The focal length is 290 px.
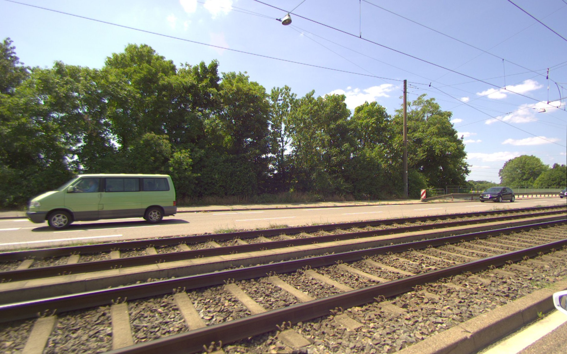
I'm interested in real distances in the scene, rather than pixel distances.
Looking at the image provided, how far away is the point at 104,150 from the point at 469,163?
41.8 meters

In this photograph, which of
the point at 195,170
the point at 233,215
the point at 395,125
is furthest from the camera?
the point at 395,125

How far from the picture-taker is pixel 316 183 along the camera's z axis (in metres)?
25.6

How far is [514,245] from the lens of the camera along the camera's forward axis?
6669 millimetres

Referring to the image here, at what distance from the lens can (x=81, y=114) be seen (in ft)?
60.2

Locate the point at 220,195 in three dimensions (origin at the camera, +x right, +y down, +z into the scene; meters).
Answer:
(-5.01, 1.20, 22.23)

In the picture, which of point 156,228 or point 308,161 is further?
point 308,161

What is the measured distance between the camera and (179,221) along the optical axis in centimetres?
1146

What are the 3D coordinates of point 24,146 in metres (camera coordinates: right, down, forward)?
(-17.65, -2.14, 19.63)

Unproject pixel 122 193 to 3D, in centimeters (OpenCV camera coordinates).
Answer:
(-601, 51, 1073)

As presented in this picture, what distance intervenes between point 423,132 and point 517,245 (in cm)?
3391

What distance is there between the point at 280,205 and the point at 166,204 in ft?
29.3

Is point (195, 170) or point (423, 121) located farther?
point (423, 121)

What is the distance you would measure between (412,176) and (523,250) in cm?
2656

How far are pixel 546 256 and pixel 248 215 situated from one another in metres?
10.6

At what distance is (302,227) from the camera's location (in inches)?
336

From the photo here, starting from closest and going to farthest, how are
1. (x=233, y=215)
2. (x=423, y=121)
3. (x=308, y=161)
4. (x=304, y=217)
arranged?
(x=304, y=217) → (x=233, y=215) → (x=308, y=161) → (x=423, y=121)

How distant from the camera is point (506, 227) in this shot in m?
8.63

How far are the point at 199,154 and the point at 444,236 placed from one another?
60.0 ft

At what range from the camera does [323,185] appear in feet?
85.1

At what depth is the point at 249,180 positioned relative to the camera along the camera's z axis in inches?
891

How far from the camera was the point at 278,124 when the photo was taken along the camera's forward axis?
28739 millimetres

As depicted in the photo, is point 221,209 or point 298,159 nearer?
point 221,209
